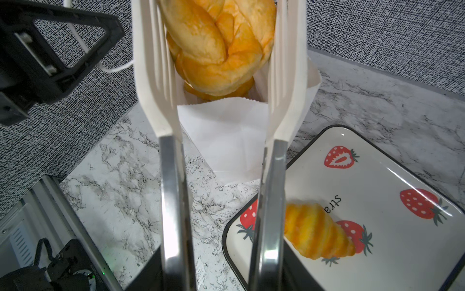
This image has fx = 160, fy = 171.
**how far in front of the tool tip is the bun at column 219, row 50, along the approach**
Something like 4.8 cm.

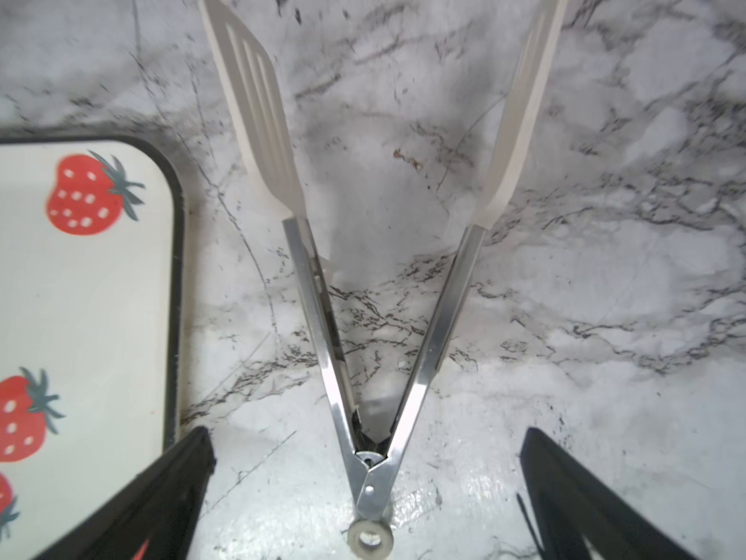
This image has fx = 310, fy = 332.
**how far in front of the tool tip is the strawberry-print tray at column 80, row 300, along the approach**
Something like 10.2 cm.

